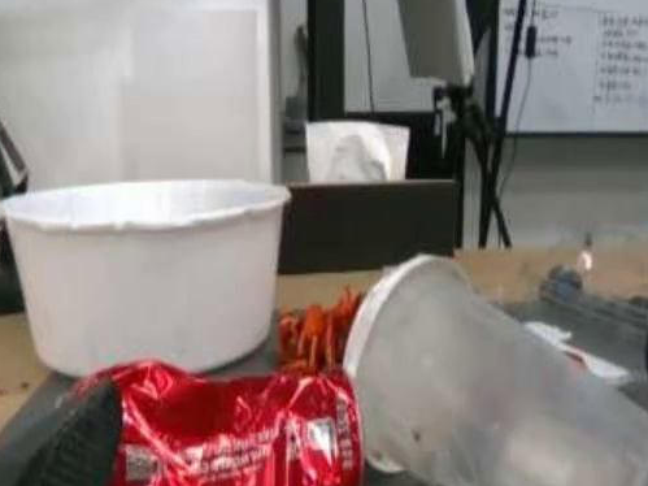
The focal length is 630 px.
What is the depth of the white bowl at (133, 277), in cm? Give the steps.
Actual size ≈ 18.0 cm
Opposite edges: (21, 281), (275, 272)
Size in the image = √((275 - 21)² + (281 - 272)²) = 254 px
Depth = focal length × actual size / size in the image = 630 × 18.0 / 254 = 44.6 cm
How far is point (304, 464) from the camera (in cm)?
27.6
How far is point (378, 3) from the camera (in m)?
2.55
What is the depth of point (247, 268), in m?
0.46
